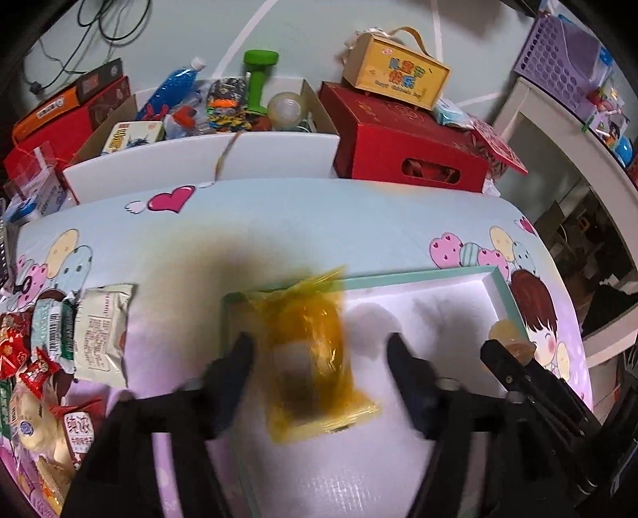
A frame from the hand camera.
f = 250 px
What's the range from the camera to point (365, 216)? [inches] It's about 10.7 inches away.
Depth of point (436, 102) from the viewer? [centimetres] The depth is 41.5 centimetres.
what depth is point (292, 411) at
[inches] That's 4.6 inches.
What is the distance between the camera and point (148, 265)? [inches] About 7.4 inches from the camera.
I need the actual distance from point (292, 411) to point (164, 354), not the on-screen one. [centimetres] The distance is about 11.2 centimetres.
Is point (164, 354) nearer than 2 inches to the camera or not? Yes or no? no
